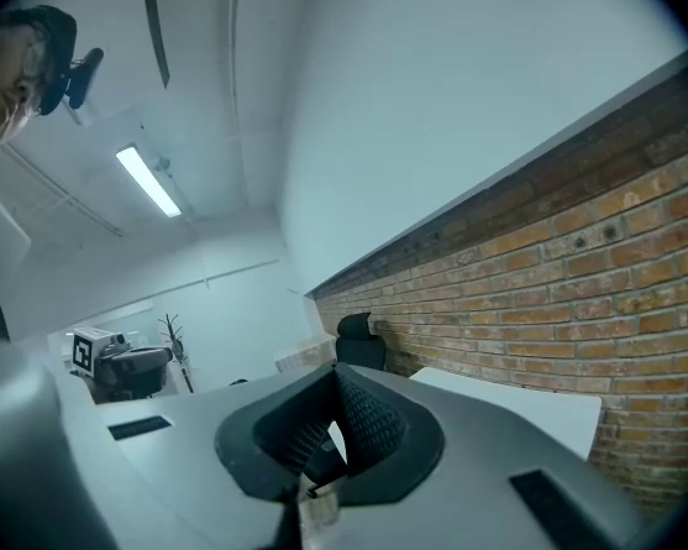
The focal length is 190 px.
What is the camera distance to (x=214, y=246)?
2.589 metres

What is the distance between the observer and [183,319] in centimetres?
221.0

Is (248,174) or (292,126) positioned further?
(248,174)

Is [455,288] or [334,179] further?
[334,179]

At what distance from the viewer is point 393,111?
0.508 meters

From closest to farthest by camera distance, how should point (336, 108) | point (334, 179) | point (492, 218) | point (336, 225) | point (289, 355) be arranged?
point (492, 218) < point (336, 108) < point (334, 179) < point (336, 225) < point (289, 355)

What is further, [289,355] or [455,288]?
[289,355]

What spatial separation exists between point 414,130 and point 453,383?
97.9 centimetres

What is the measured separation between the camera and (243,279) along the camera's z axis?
105.55 inches

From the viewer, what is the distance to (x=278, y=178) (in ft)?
7.637

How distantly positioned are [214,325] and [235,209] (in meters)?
1.904

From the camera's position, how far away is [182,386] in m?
1.923

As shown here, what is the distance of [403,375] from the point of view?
115.2 cm

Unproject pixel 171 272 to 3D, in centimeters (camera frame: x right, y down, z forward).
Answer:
(-268.9, -4.4, 225.3)

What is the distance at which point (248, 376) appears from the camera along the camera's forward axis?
240.2 cm

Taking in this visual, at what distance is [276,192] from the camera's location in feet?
8.831

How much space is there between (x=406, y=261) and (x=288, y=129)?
163.8 cm

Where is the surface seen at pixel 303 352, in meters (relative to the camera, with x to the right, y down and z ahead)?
(-0.473, 0.914, 2.057)

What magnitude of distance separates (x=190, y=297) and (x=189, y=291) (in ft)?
0.323

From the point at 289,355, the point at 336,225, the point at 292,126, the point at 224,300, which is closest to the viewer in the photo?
the point at 336,225

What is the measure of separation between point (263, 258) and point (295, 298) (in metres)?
0.830

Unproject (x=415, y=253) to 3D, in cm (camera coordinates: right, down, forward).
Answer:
(33.1, -9.7, 83.1)

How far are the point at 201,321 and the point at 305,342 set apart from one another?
1.626 metres
